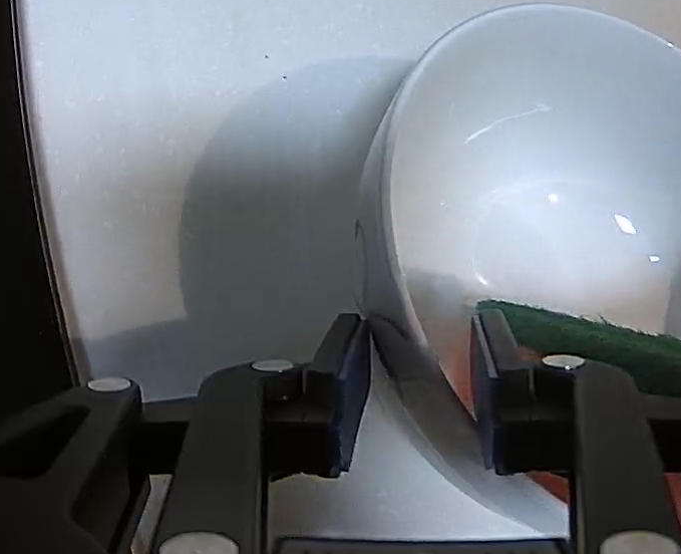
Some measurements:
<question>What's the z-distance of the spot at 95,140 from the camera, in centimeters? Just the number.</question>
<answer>22.3</answer>
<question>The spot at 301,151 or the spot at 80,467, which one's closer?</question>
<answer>spot at 80,467</answer>
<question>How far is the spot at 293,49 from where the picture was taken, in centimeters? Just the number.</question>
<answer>26.3</answer>
